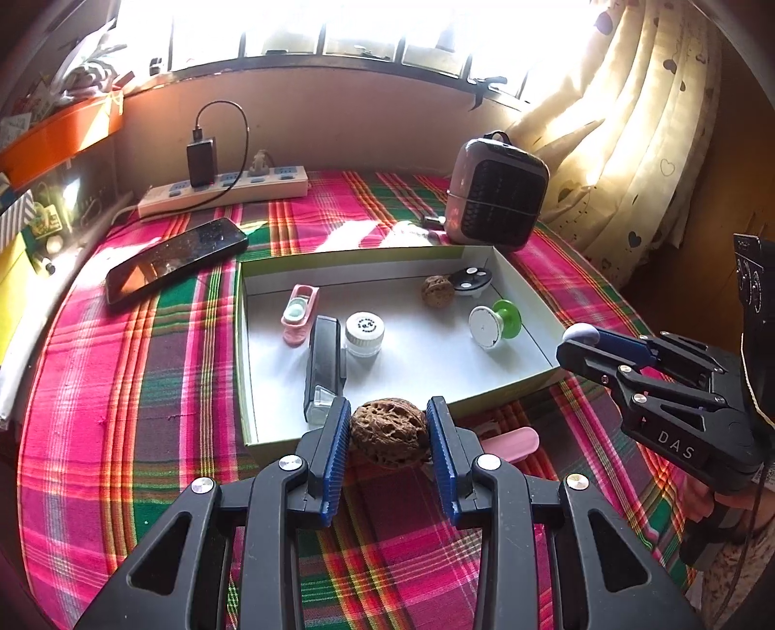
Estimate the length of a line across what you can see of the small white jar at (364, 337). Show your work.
Real size ≈ 3.3 cm
Edge pixels: (364, 311), (364, 358)
Size in pixels = 358 - 311 = 47 px
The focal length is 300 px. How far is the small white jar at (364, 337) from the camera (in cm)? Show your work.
Depth = focal length * real size / size in pixels = 300 * 3.3 / 47 = 21.1 cm
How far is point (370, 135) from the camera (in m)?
0.467
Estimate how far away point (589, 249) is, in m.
0.647
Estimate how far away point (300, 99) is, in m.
0.384
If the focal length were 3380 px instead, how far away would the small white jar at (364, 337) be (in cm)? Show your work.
Depth = focal length * real size / size in pixels = 3380 * 3.3 / 47 = 237.3 cm
